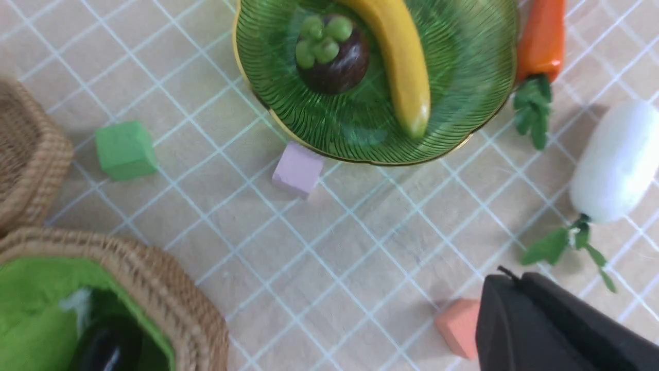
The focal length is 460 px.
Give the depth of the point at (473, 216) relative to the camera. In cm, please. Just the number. 42.7
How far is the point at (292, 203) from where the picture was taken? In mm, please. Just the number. 412
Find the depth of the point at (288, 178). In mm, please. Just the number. 370
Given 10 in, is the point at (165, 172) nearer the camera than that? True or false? False.
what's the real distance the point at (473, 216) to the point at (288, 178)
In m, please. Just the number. 0.177
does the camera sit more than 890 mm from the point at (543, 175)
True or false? False.
